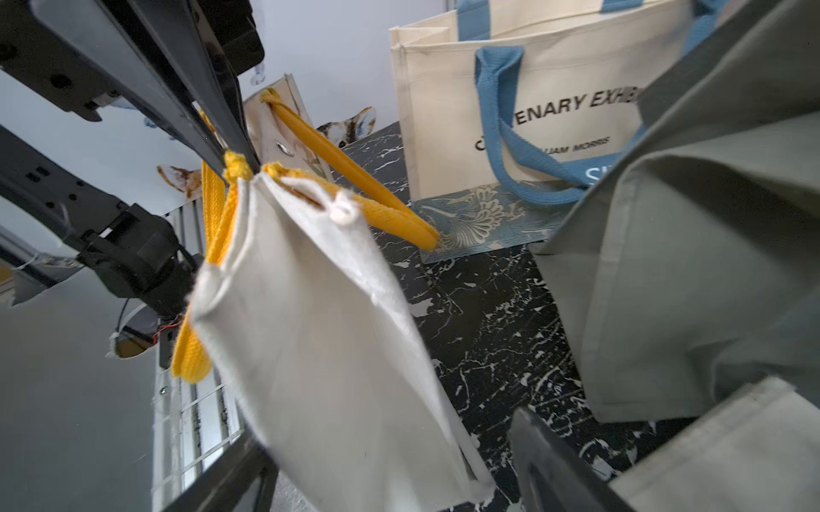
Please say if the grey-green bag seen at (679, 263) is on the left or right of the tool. right
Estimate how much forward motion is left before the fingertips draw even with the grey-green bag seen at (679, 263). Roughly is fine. 5 inches
